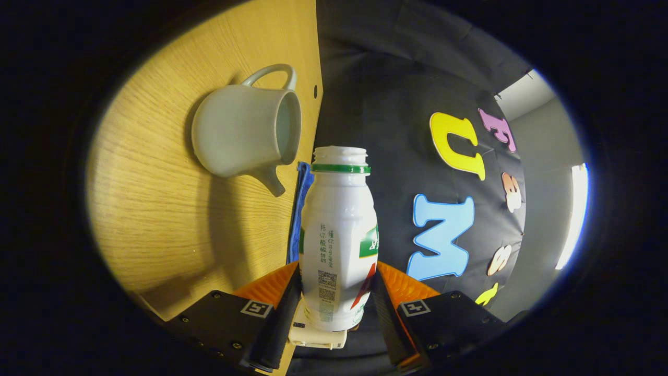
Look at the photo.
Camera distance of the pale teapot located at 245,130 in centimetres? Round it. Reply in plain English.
The pale teapot located at 245,130 sits about 8 centimeters away.
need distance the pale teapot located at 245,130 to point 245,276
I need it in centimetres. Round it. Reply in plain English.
roughly 21 centimeters
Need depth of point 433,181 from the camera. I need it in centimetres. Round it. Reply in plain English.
Somewhere near 49 centimeters.
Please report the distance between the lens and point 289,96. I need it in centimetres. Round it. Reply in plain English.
I'd estimate 9 centimeters.
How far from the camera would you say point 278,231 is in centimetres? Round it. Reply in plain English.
Somewhere near 30 centimeters.
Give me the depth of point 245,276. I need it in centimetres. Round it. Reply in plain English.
Estimated at 18 centimeters.
